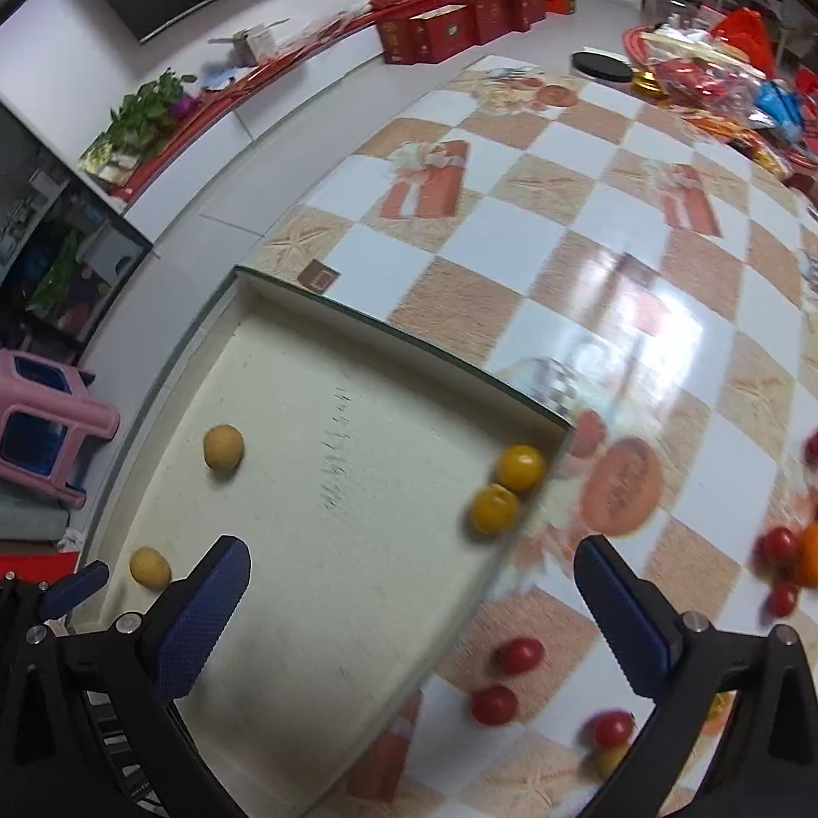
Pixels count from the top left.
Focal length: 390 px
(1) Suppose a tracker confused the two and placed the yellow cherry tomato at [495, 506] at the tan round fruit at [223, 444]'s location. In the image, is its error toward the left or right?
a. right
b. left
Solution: b
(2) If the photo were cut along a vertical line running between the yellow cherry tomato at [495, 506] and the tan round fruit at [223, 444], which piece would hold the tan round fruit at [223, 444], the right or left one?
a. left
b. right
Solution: a
